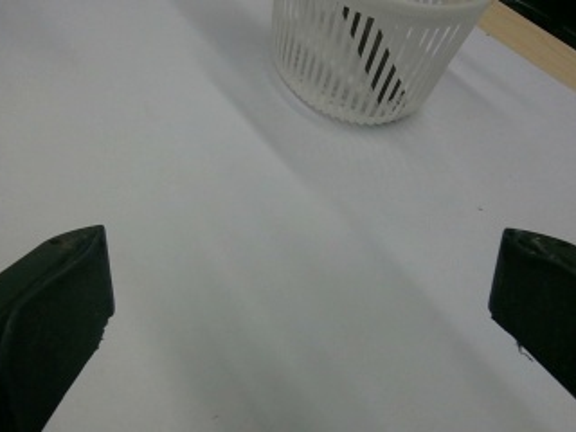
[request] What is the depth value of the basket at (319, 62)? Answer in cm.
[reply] 24.7 centimeters
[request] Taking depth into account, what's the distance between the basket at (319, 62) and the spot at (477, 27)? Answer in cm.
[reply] 24.4 centimeters
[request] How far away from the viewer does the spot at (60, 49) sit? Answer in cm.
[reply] 28.7 centimeters
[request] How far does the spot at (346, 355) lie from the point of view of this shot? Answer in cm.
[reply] 19.7 centimeters
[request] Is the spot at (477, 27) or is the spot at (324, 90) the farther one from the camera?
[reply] The spot at (477, 27)
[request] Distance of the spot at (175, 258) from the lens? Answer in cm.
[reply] 21.2 centimeters
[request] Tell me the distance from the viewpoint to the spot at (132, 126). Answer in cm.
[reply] 25.6 centimeters
